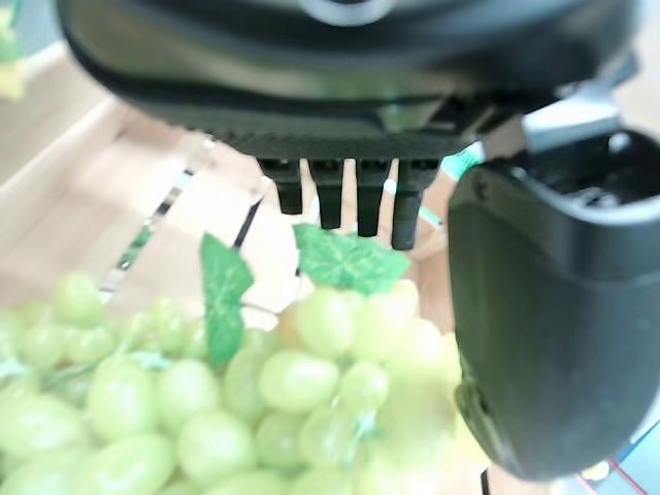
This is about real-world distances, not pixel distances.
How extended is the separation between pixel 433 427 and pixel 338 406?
0.112ft

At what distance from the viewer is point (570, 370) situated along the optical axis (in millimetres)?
61

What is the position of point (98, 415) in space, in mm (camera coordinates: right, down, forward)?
(-87, 55, 111)

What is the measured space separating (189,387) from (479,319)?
105 mm

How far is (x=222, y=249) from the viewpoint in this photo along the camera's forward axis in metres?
0.148

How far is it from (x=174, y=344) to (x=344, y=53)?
0.501ft

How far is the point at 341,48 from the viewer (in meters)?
0.046

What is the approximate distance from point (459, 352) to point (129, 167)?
0.322 m

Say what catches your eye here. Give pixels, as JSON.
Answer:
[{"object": "grapes", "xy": [309, 392]}]

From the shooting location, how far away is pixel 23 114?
182 mm

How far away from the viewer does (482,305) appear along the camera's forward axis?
69 millimetres

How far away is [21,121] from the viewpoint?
0.182 m

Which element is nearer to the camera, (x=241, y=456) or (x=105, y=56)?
(x=105, y=56)

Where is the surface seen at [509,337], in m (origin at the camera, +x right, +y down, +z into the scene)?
(0.034, 0.017, 0.066)

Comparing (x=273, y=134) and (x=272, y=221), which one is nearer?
(x=273, y=134)

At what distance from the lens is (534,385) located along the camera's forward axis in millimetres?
66

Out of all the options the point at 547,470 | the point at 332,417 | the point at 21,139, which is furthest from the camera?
the point at 21,139

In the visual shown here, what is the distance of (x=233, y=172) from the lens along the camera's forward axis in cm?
35.7
